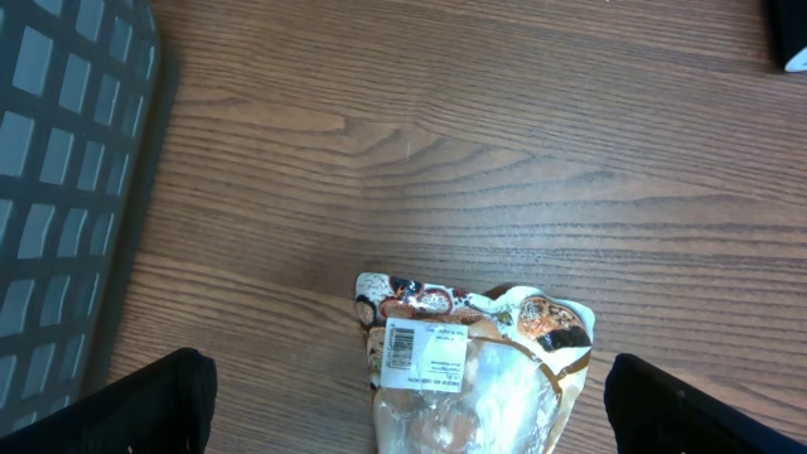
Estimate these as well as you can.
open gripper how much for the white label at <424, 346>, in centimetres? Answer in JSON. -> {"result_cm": 5}
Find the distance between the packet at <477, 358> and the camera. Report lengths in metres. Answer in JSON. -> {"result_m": 0.25}
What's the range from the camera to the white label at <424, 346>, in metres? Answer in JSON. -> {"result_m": 0.24}
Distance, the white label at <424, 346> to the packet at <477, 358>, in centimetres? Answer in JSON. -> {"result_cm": 3}
